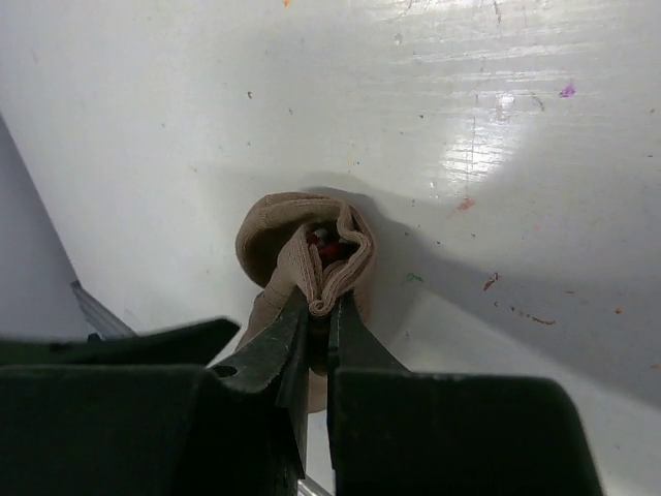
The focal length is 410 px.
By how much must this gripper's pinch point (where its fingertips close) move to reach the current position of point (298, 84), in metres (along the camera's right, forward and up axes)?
(-0.010, 0.002, 0.079)

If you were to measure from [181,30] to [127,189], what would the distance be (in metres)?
0.166

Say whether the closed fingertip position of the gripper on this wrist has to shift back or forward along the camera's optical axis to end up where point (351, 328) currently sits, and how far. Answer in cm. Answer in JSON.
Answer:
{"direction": "back", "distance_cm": 4.7}

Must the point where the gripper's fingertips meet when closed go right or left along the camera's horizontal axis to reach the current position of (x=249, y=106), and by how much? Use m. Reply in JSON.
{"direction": "left", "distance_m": 0.034}

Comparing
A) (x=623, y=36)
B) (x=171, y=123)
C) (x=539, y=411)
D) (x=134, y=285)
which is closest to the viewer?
(x=539, y=411)

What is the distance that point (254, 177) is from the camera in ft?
0.639

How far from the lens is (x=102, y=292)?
1.729ft

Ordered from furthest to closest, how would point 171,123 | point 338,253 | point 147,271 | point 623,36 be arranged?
1. point 147,271
2. point 171,123
3. point 338,253
4. point 623,36

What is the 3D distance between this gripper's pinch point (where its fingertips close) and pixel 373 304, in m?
0.034

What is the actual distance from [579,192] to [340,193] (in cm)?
8.4

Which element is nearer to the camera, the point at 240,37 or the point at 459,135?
the point at 459,135

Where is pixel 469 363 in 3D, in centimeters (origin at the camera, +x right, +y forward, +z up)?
(4.9, 15.3, -4.4)

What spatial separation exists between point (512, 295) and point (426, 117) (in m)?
0.062

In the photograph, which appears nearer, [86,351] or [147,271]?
[86,351]

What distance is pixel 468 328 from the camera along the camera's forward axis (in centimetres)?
14.6

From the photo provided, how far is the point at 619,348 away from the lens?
0.113m

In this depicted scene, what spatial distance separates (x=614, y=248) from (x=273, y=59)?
13.1 cm

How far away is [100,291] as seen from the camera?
53.4cm

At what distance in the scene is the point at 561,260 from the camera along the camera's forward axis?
0.114m

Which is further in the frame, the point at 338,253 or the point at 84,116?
the point at 84,116

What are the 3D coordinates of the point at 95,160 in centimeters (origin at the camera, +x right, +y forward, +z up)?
(-20.3, 33.5, 7.1)

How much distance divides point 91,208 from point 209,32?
0.302 m

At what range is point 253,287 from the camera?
0.242m

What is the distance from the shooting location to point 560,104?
0.322 feet

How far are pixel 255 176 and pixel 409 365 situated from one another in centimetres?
11.2

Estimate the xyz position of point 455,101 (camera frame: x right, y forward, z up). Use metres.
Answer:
(0.033, 0.115, 0.041)

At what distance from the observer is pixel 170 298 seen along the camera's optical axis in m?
0.350
